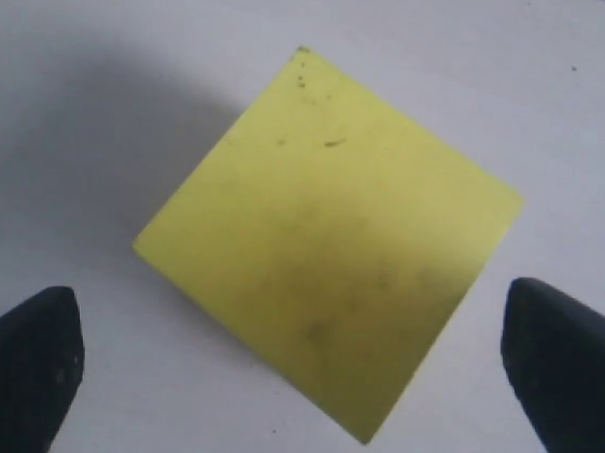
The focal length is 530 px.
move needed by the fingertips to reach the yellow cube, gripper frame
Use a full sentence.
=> The gripper-frame move from the fingertips to the yellow cube is 0.3 inches right, 1.0 inches up and 0.2 inches back.
